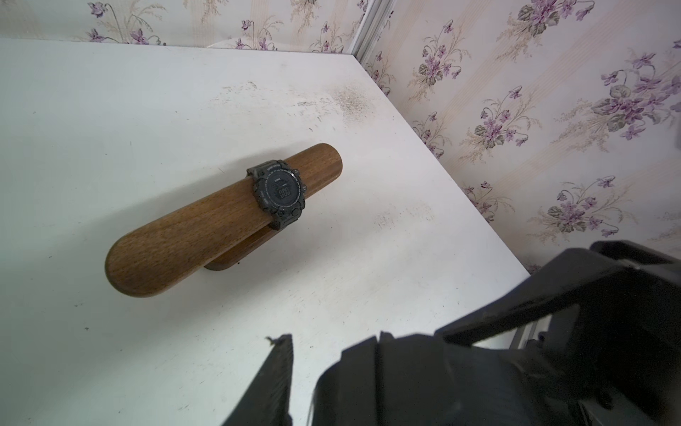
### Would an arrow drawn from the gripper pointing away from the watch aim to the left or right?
right

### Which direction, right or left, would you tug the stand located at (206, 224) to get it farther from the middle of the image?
left

